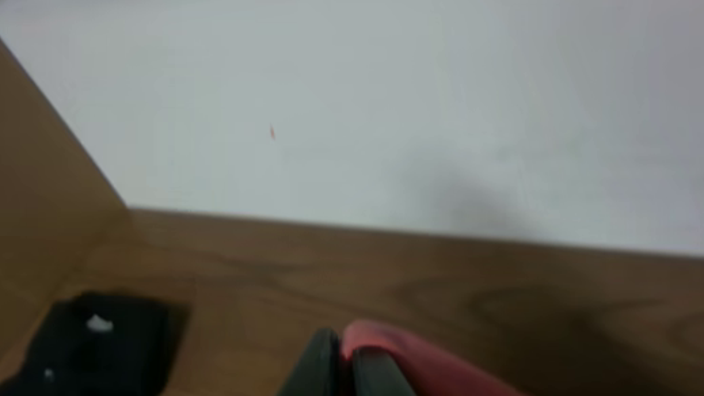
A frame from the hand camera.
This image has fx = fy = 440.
Does the spot at (x=632, y=34) or the spot at (x=502, y=117) sit farther from the camera? Answer in a sentence.
Comparing the spot at (x=502, y=117) and the spot at (x=632, y=34), the more distant object is the spot at (x=502, y=117).

Which one is less deep in the scene, the spot at (x=364, y=228) or the spot at (x=187, y=58)? Answer in a sentence.
Looking at the spot at (x=364, y=228) and the spot at (x=187, y=58), the camera sits closer to the spot at (x=187, y=58).

Judge whether the spot at (x=560, y=334) lies more than 20 cm away from the camera.
Yes.

